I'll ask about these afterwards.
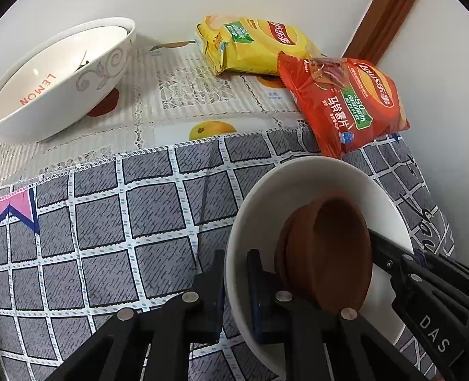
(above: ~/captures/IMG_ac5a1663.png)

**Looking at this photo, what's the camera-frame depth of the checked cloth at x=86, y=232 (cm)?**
About 11.6 cm

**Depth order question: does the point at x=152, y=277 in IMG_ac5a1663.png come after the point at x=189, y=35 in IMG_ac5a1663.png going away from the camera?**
No

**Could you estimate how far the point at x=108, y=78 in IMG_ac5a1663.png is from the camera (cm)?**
About 13.4 cm

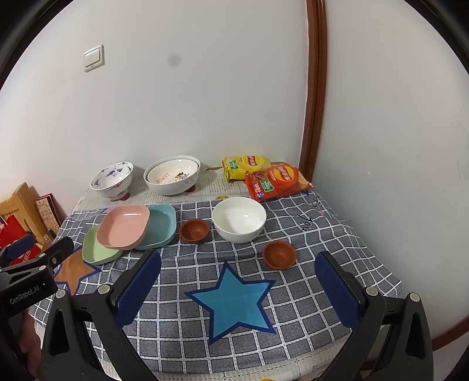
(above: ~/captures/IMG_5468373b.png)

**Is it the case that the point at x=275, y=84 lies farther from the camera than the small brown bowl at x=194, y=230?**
Yes

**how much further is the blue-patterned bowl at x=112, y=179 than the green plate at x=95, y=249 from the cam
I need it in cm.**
About 21.3 cm

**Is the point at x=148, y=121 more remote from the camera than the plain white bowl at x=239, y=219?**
Yes

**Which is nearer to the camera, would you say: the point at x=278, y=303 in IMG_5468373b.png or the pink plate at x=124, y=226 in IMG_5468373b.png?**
The point at x=278, y=303 in IMG_5468373b.png

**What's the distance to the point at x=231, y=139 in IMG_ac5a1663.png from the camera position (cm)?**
About 16.5 cm

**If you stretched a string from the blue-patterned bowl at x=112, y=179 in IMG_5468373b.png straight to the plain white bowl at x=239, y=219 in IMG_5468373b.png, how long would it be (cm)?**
About 52.5 cm

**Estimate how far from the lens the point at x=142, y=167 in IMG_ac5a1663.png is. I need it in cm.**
About 14.1 cm

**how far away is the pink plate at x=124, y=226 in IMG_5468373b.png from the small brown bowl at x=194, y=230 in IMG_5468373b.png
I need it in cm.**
About 18.8 cm

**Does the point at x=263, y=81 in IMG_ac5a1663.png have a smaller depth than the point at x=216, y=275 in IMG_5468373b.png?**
Yes

